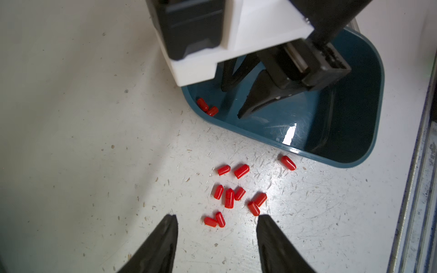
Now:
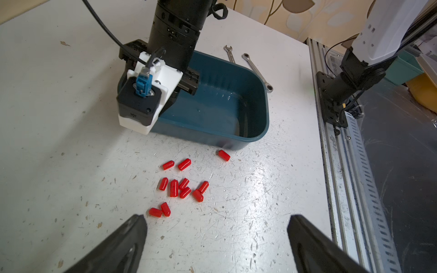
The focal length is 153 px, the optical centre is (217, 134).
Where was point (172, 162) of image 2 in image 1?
[228, 167]
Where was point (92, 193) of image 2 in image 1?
[147, 193]
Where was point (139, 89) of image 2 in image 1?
moved
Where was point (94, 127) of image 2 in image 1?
[141, 114]
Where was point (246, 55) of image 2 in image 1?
out of view
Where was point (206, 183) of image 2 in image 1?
[264, 195]
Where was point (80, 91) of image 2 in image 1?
[118, 59]
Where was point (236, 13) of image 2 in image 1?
out of view
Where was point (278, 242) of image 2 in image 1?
[329, 262]
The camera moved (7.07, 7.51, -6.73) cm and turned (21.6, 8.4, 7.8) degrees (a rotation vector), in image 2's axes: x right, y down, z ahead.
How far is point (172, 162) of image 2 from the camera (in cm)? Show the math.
Same point in image 1: (228, 167)
Lens distortion: small
Without the rotation = (228, 167) rotated by (-21.6, -8.4, -7.8) degrees = (215, 235)
Disparity in y = 235 - 162 = 73 px
Pixels from centre = 235 - 134 = 101 px
Depth = (focal length * move down - pixels from centre * move ahead) / disparity = (153 * 7.51 - 101 * (-6.73)) / 73 = (1149.03 - (-679.73)) / 73 = 1828.76 / 73 = 25.1 cm
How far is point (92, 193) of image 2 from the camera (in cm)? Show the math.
Same point in image 1: (147, 193)
Lens distortion: small
Without the rotation = (147, 193) rotated by (-21.6, -8.4, -7.8) degrees = (108, 303)
Disparity in y = 303 - 193 = 110 px
Pixels from centre = 303 - 134 = 169 px
Depth = (focal length * move down - pixels from centre * move ahead) / disparity = (153 * 7.51 - 169 * (-6.73)) / 110 = (1149.03 - (-1137.37)) / 110 = 2286.4 / 110 = 20.8 cm
